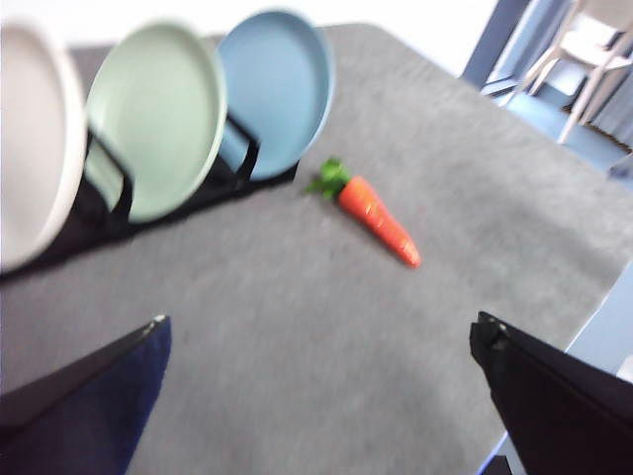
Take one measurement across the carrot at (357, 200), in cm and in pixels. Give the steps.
True span: about 14.5 cm
Edges: (321, 174), (411, 239)
Span in pixels = sqrt((411 - 321)^2 + (239 - 174)^2) = 111 px
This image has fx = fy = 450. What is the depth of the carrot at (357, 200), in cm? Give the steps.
Distance = focal length * true span / span in pixels = 450 * 14.5 / 111 = 58.8 cm
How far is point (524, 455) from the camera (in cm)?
10.8
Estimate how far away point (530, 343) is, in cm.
10.9
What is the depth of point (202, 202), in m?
0.516
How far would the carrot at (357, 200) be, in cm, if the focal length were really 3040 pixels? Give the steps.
Distance = focal length * true span / span in pixels = 3040 * 14.5 / 111 = 397.1 cm
